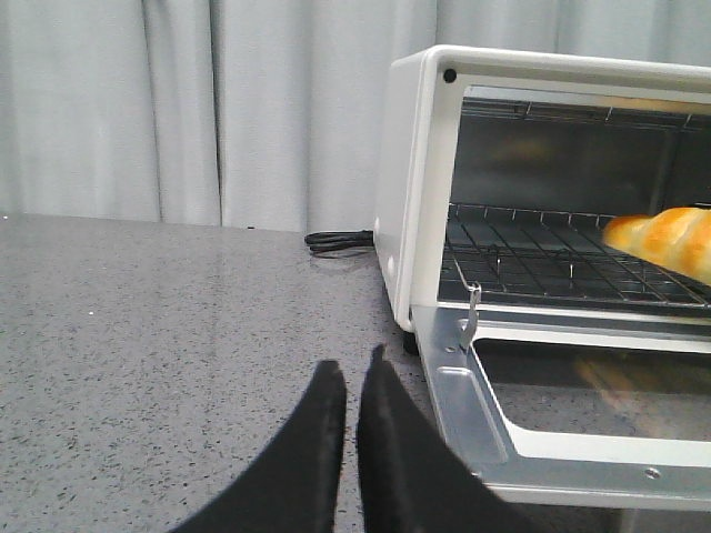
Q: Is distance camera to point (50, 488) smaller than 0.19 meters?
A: no
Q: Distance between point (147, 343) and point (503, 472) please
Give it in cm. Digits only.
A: 25.8
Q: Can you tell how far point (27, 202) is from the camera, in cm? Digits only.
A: 68.1
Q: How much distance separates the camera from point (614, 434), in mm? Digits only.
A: 313
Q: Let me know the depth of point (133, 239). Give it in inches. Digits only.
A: 23.9
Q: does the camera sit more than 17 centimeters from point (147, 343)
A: yes
